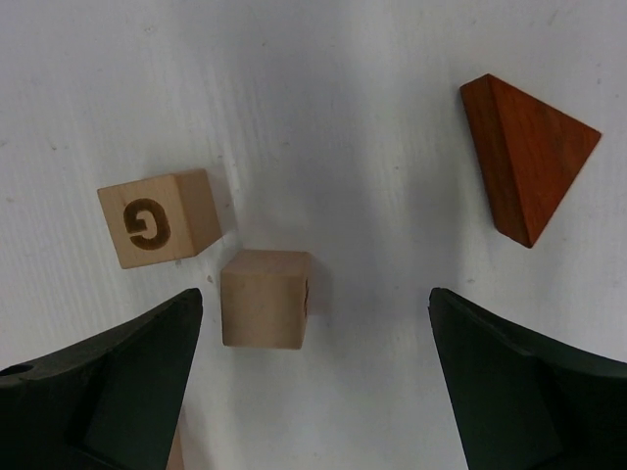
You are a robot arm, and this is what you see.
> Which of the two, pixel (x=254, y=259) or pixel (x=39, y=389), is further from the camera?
I think pixel (x=254, y=259).
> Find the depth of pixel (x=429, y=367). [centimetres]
Depth: 17.1 centimetres.
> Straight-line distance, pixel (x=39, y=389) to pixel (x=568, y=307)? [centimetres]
Just about 18.0 centimetres.
